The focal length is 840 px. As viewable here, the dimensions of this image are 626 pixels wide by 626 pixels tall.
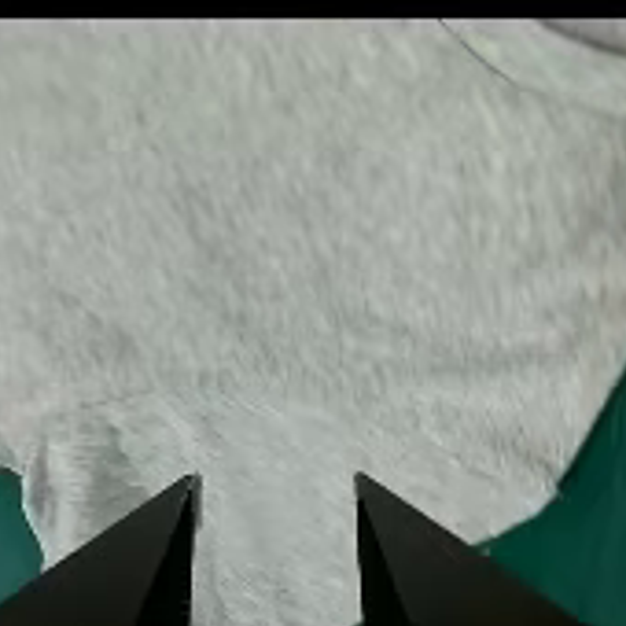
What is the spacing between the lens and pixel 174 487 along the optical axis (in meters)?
0.157

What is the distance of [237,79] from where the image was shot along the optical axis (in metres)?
0.251

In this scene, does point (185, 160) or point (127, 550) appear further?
point (185, 160)

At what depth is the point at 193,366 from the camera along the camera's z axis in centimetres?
29.1

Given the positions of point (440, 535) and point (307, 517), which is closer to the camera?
point (440, 535)

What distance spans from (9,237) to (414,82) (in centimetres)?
15.4

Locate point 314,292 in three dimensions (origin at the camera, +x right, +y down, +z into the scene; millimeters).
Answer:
(0, -6, 266)

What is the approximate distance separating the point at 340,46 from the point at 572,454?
0.449ft

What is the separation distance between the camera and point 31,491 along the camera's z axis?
0.333m

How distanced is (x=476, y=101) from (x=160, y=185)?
10.1 cm

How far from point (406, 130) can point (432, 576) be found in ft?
0.491

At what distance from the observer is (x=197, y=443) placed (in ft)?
0.987

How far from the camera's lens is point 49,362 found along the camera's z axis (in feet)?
1.031

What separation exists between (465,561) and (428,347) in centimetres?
13.9

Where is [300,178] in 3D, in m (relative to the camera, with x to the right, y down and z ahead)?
(-0.004, -0.040, 0.255)

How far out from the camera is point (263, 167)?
0.844 ft

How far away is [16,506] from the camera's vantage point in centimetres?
35.7

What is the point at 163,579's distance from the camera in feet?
0.433

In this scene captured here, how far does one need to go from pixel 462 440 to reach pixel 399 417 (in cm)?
2.0

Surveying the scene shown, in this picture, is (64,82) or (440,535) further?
(64,82)

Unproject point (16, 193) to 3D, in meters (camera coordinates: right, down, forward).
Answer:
(-0.104, -0.042, 0.291)
